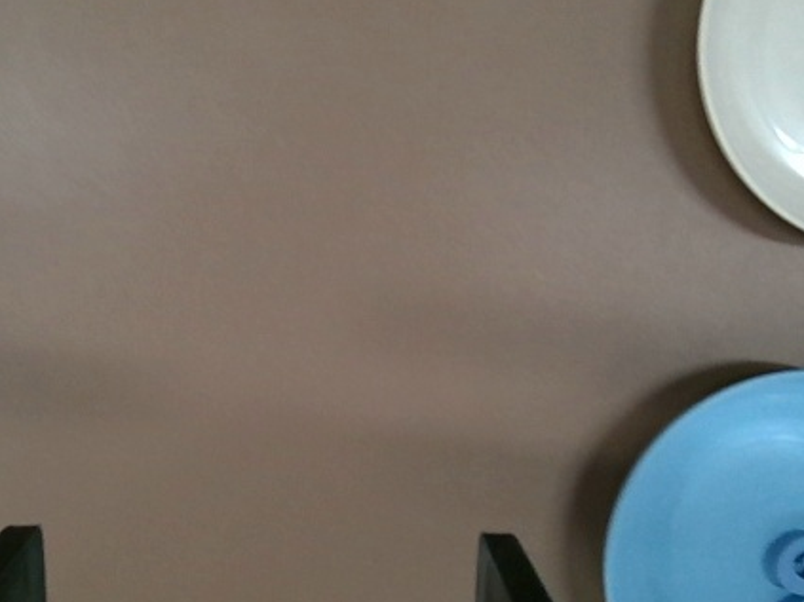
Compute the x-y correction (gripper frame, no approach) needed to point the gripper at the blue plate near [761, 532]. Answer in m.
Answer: right 0.249 and down 0.085
